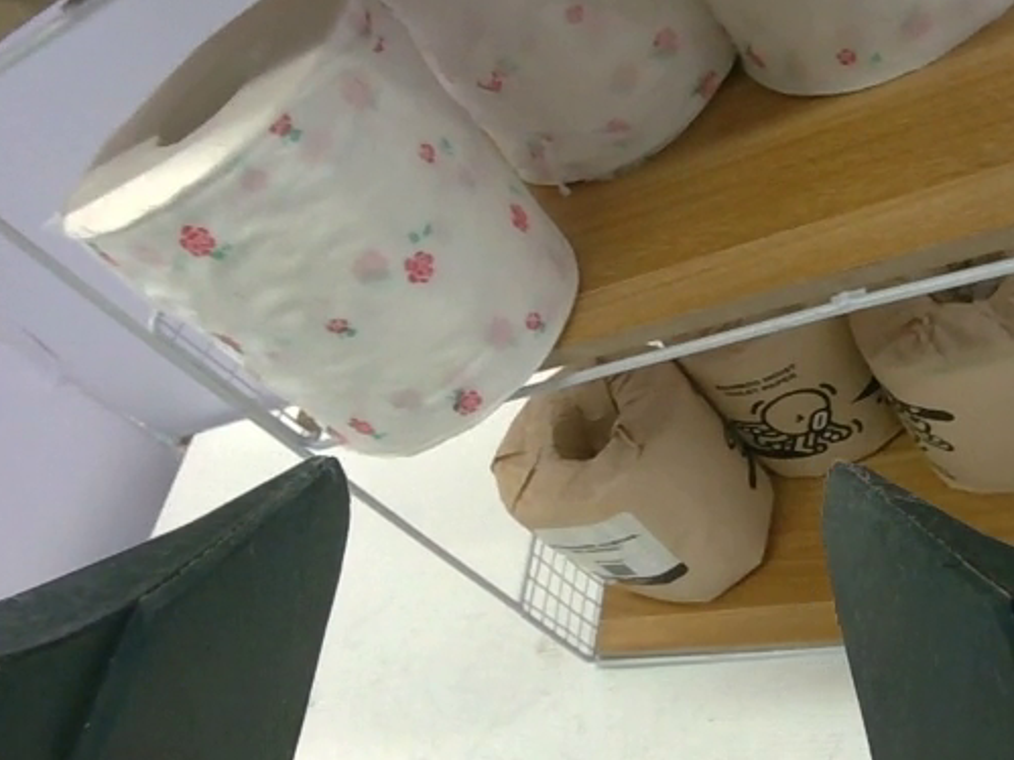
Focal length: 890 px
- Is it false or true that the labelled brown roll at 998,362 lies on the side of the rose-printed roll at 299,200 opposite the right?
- false
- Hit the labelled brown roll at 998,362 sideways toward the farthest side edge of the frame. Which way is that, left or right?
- left
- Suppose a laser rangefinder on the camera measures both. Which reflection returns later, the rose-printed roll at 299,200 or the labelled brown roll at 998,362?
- the labelled brown roll
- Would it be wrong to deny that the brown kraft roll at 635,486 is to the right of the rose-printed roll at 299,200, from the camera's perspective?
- yes
